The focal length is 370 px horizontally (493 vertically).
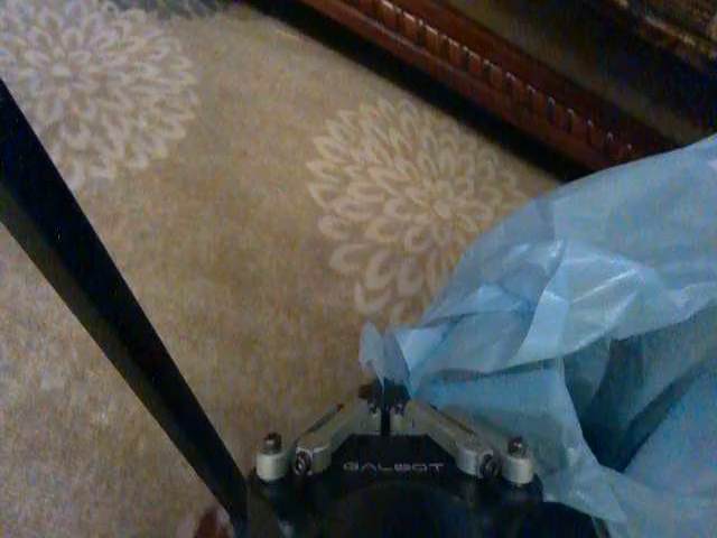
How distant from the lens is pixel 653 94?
59.8cm

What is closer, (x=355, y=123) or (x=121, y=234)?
(x=121, y=234)

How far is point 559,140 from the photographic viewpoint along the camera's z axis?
65.4cm

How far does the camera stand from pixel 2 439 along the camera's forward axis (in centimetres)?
28.3

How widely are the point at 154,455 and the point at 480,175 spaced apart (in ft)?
2.002

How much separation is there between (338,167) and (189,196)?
0.221m

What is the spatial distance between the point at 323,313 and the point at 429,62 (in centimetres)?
39.8

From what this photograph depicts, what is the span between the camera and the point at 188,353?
0.363 m

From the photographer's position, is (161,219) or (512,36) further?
(512,36)

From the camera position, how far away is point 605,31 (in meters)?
0.563

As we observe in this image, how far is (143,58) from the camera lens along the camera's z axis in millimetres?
541

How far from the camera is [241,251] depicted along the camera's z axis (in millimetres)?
442

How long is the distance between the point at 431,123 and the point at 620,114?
32.2cm

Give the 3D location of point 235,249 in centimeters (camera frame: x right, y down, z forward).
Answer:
(-15.4, -2.2, 44.0)

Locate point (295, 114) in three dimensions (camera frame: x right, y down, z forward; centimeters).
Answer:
(-11.2, -19.5, 59.9)

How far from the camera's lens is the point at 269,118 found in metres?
0.574

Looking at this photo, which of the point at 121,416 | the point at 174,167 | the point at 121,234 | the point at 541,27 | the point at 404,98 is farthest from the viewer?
the point at 404,98

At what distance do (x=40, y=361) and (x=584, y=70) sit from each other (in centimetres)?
77.0

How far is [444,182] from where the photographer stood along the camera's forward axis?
64.7 centimetres

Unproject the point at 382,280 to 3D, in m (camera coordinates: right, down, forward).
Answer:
(0.026, 0.007, 0.493)

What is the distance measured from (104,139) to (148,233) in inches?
4.97

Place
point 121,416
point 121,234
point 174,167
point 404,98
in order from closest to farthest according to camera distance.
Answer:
1. point 121,416
2. point 121,234
3. point 174,167
4. point 404,98

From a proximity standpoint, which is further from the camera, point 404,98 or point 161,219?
point 404,98
